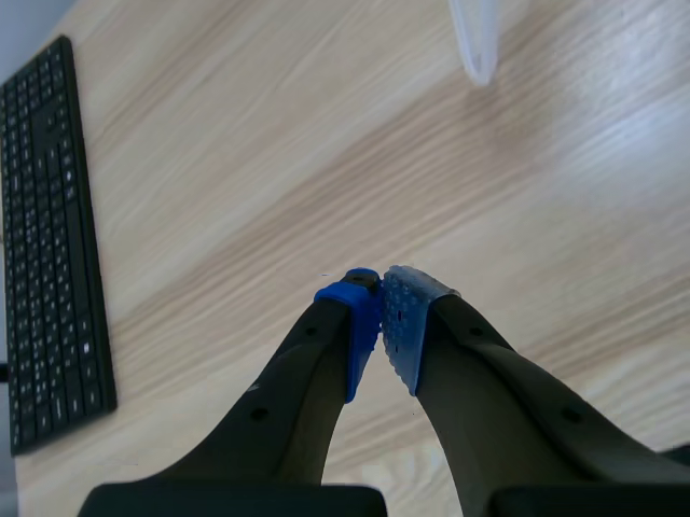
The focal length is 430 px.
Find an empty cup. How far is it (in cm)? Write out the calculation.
Position in the image: (474, 38)
Endpoints: (457, 43), (497, 43)
Apparent size = 497 − 457 = 40 px
Actual size ≈ 2.1 cm
Depth = focal length × actual size / apparent size = 430 × 2.1 / 40 = 22.6 cm
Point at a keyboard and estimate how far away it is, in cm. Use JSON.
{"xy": [54, 237], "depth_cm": 37.5}
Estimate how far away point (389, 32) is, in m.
0.253
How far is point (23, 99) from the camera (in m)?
0.451
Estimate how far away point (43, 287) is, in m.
0.367
